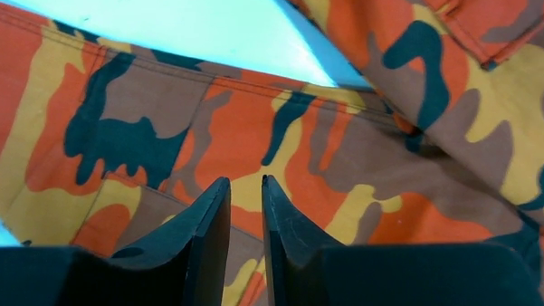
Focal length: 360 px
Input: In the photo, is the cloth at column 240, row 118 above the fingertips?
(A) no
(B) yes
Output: B
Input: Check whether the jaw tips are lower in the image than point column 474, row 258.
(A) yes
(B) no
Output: B
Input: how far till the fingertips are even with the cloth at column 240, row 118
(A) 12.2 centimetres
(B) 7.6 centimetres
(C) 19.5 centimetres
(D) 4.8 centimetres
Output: A
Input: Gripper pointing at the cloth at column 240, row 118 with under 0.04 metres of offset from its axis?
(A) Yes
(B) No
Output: B
